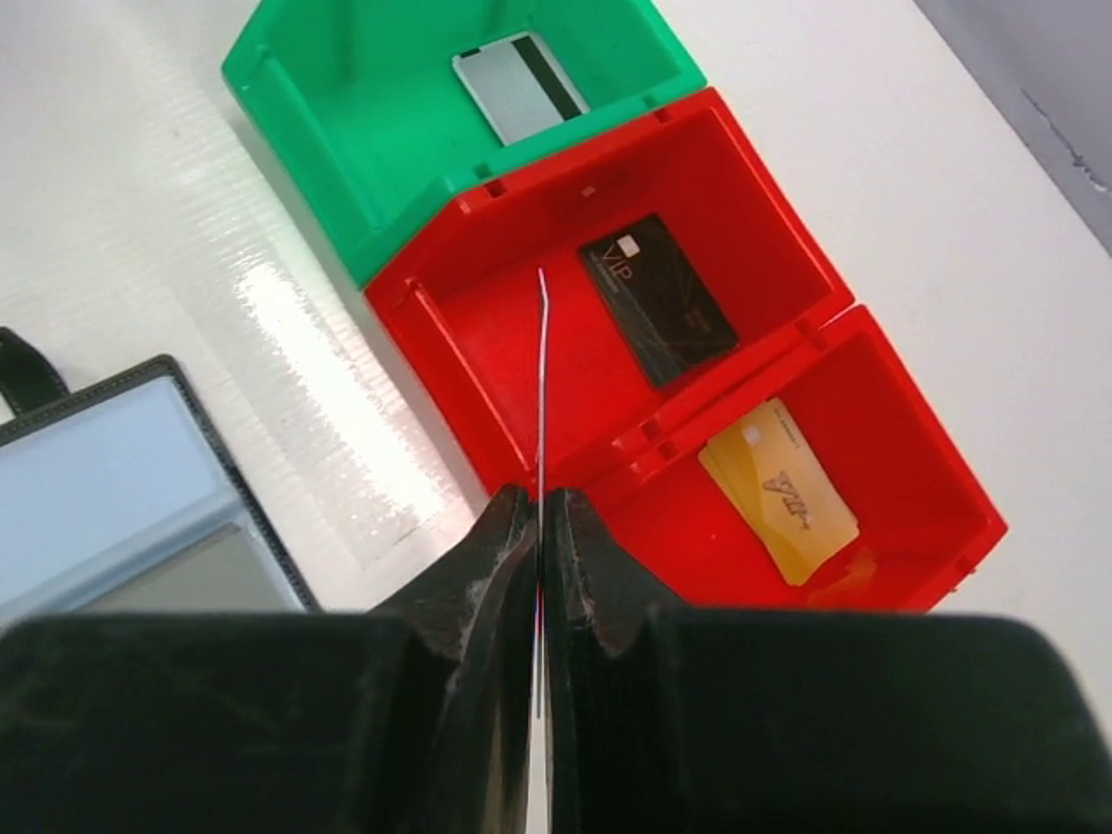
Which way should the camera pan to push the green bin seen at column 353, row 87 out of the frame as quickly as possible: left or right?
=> right
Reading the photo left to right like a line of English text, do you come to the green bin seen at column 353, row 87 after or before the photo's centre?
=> before
